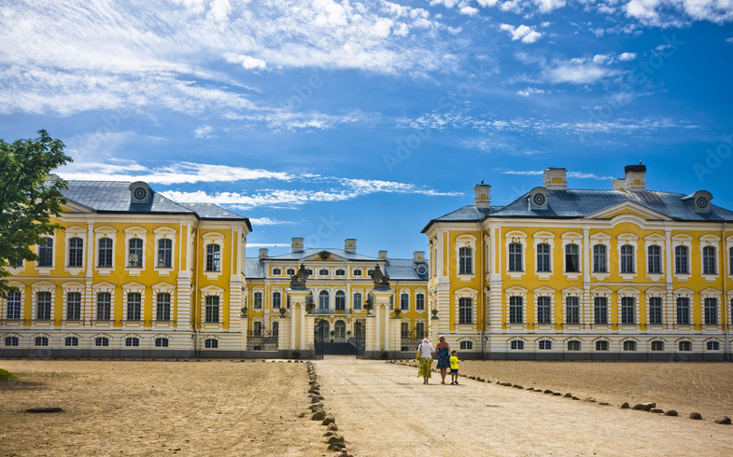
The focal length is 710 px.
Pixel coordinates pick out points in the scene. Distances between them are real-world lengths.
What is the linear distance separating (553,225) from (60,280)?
103ft

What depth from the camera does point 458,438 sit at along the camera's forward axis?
10290 millimetres

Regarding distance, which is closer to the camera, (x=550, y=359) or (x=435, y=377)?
(x=435, y=377)

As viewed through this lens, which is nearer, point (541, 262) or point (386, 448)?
point (386, 448)

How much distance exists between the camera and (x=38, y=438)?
32.5 feet

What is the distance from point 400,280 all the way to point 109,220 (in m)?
39.3

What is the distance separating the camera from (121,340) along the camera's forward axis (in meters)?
44.5

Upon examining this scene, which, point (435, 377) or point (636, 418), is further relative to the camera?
point (435, 377)

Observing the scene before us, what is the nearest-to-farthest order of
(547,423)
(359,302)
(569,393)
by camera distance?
1. (547,423)
2. (569,393)
3. (359,302)

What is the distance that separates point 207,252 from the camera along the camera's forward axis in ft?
155

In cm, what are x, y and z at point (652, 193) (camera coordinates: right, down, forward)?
(1974, -241, 4900)

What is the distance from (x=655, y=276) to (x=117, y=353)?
113ft

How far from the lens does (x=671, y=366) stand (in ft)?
115

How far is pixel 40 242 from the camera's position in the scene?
23621mm

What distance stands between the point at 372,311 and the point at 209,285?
441 inches

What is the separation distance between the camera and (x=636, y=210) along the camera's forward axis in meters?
45.6

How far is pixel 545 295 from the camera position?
44999mm

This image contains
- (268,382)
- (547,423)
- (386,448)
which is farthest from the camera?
(268,382)

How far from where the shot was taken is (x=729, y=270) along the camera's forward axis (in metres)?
46.3

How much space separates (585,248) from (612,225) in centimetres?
228

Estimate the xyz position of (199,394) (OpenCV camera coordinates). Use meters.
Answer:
(-4.14, 4.11, 17.56)

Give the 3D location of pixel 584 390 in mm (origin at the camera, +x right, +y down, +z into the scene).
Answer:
(6217, 4631, 20150)

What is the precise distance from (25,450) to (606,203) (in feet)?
143
